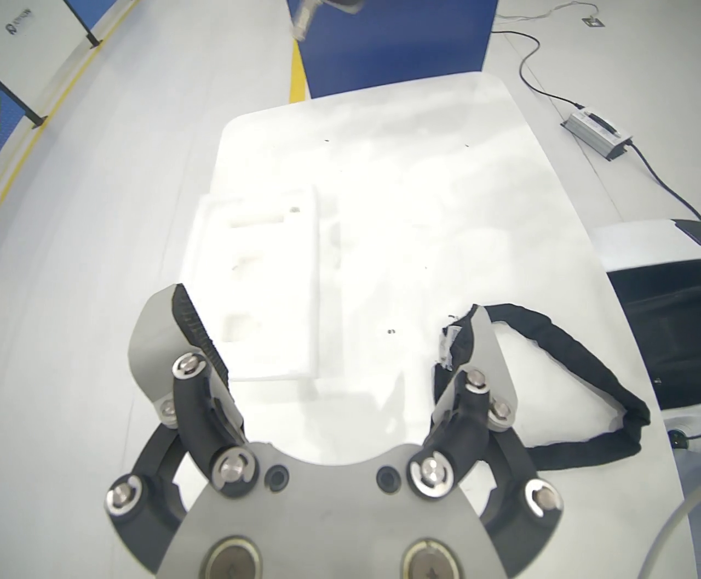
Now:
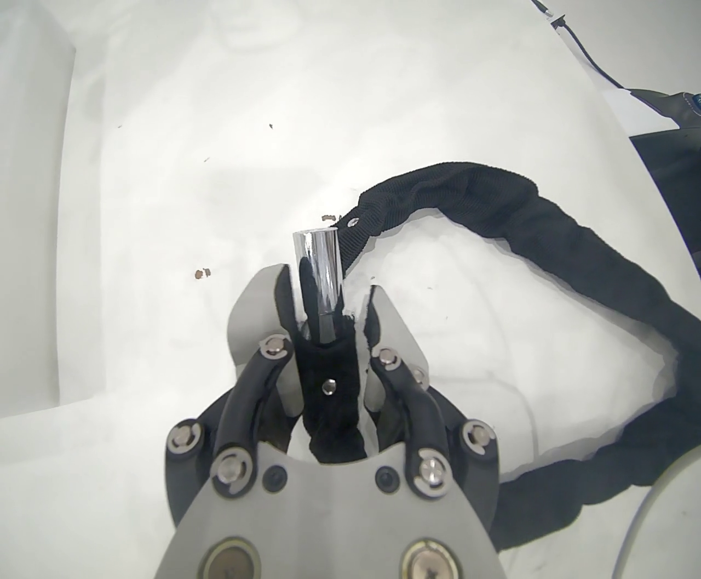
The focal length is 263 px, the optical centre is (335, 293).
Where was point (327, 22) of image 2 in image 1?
[456, 215]
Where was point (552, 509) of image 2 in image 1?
[545, 457]
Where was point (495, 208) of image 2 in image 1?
[531, 327]
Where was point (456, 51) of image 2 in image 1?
[522, 240]
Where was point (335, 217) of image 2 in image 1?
[454, 317]
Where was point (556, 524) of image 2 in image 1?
[547, 464]
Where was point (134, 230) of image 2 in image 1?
[360, 305]
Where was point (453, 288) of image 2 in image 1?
[509, 358]
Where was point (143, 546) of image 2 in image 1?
[355, 448]
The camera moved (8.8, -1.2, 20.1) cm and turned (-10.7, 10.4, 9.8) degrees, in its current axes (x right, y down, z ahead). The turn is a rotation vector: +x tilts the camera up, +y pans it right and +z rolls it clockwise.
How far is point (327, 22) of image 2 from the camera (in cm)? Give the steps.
Match in image 1: (456, 215)
Lens distortion: too large to triangulate
Estimated depth ≈ 18.3 cm
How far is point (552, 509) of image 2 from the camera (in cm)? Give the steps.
Match in image 1: (545, 457)
Lens distortion: too large to triangulate
Estimated depth ≈ 9.8 cm
